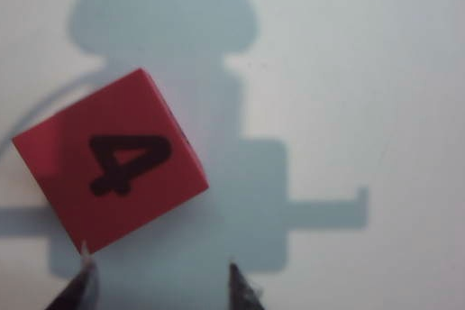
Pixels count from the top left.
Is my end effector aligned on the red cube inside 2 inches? Yep.
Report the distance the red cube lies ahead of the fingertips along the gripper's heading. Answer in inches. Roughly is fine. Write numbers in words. Two inches.
